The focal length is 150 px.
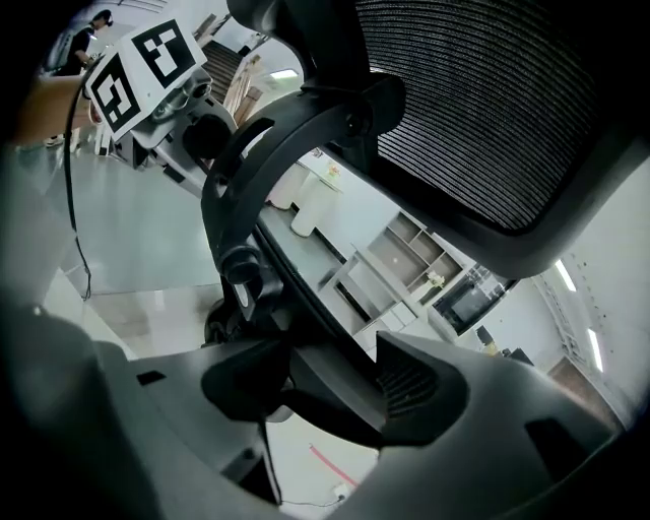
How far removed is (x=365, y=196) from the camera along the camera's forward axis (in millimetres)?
1738

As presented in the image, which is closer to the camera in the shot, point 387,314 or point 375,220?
point 387,314

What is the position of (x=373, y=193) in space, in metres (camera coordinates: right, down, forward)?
(0.534, -0.764, 1.676)

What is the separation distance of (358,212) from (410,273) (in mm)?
931

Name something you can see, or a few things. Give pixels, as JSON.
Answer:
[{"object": "frame bar", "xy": [294, 295]}]

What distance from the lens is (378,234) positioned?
1.65 metres

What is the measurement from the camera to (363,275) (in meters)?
1.77

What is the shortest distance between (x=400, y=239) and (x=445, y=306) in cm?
331.8

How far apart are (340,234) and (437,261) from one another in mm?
1174

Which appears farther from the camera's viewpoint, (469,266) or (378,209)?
(378,209)

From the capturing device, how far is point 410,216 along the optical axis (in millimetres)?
1464

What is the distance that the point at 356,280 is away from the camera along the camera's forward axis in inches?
70.85

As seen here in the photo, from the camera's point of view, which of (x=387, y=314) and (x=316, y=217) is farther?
(x=316, y=217)

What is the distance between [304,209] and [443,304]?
4151 millimetres

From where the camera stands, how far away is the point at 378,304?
1659 millimetres

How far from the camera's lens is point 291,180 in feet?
6.56

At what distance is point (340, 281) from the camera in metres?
1.88

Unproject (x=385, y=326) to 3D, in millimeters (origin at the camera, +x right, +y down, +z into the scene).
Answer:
(545, 638, 1328)
